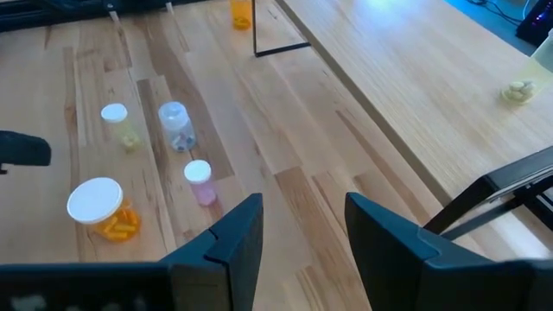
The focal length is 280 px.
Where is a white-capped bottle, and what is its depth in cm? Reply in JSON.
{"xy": [179, 133], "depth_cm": 34.3}
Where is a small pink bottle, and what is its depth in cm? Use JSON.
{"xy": [196, 168], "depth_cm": 28.6}
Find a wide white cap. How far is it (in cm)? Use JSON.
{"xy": [95, 199], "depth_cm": 25.4}
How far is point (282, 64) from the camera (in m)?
0.493
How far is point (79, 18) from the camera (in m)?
0.539
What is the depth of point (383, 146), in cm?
39.6
